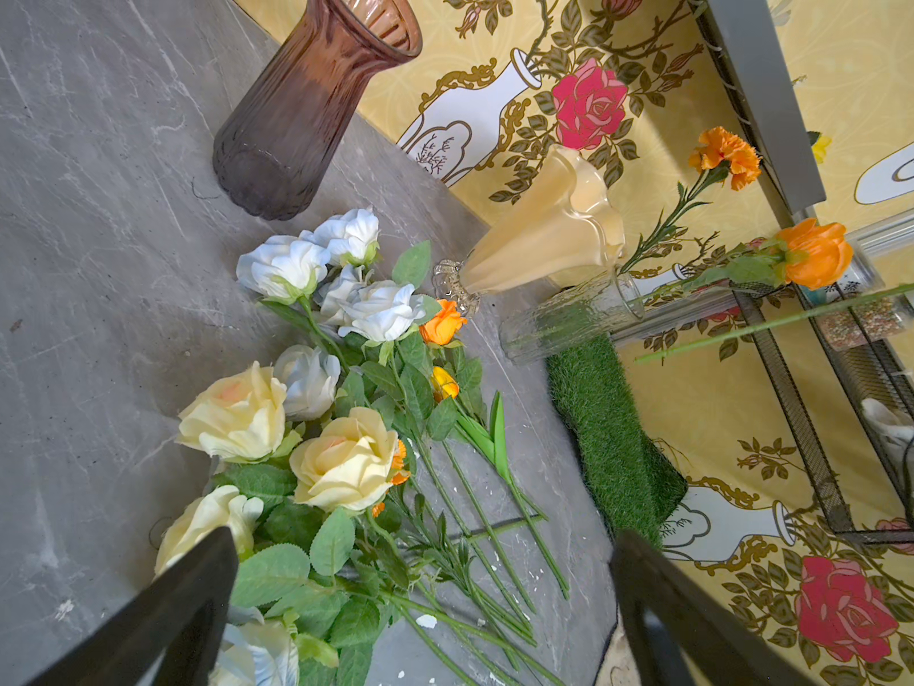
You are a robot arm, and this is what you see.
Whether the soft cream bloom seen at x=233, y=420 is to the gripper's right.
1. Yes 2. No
2.

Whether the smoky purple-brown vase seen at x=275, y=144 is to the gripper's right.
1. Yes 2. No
2.

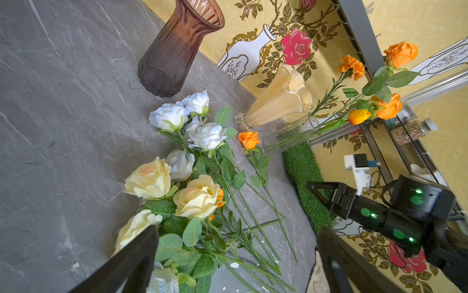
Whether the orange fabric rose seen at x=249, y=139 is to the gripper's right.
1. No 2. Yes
2.

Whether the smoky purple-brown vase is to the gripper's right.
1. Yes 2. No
2.

